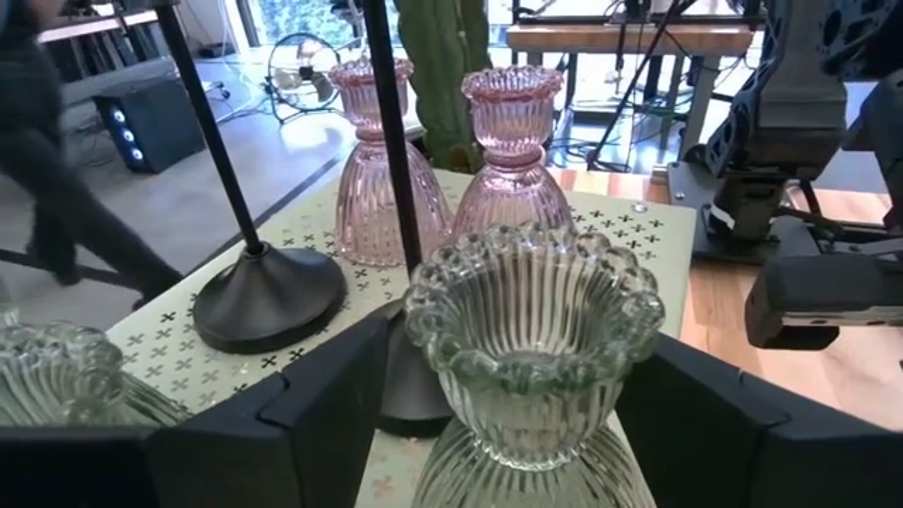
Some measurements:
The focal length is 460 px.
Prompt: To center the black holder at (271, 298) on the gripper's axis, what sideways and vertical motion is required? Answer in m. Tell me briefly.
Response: Go 0.089 m to the left and 0.027 m down.

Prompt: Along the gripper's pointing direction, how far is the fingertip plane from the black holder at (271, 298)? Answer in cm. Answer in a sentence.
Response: The black holder at (271, 298) lies ahead of the gripper tips, along the gripper axis, by 8.1 cm.

